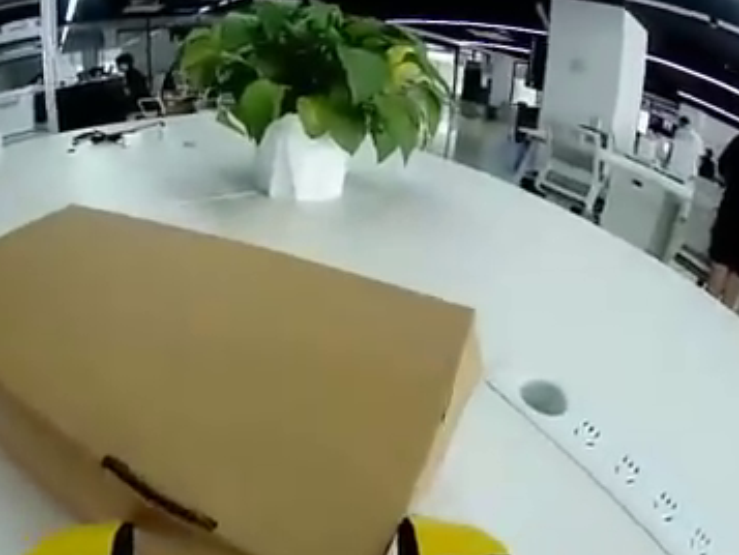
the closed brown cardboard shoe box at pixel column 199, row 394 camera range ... 12.8 cm
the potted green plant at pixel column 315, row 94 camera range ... 49.7 cm
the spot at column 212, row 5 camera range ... 533.2 cm
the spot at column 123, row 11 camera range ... 467.4 cm
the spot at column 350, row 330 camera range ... 17.1 cm
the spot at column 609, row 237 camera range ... 75.0 cm
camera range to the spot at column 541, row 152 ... 296.5 cm
